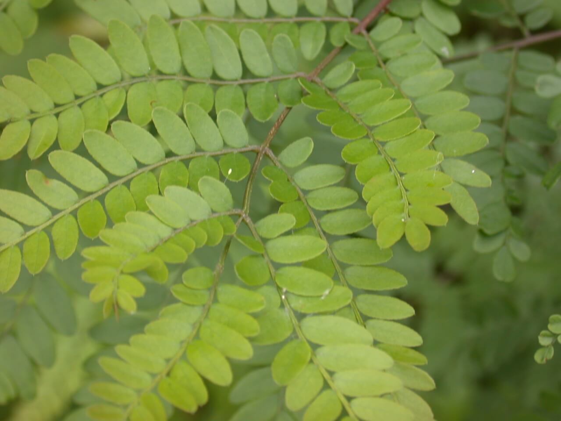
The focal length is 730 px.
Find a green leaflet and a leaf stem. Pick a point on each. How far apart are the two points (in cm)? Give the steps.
Green leaflet: at (334, 330), depth ≈ 16.2 cm
Leaf stem: at (154, 78), depth ≈ 19.2 cm
Difference in the image plane ≈ 7.7 cm
Depth difference = 19.2 - 16.2 = 3.0 cm
Total distance = √(difference in the image plane² + depth difference²) = √(7.7² + 3.0²) = 8.3 cm
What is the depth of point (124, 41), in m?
0.187
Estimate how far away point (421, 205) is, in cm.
16.6
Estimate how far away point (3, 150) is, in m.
0.178
